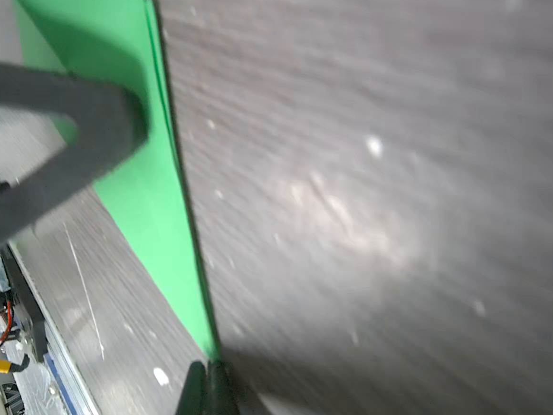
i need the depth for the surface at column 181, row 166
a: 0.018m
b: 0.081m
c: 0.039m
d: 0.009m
b

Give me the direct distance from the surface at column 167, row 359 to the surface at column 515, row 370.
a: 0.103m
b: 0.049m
a

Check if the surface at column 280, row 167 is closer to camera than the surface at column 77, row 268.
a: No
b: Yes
b

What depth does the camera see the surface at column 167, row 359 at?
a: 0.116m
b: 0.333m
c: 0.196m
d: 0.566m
a

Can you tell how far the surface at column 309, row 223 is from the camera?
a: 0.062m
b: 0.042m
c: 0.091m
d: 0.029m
a

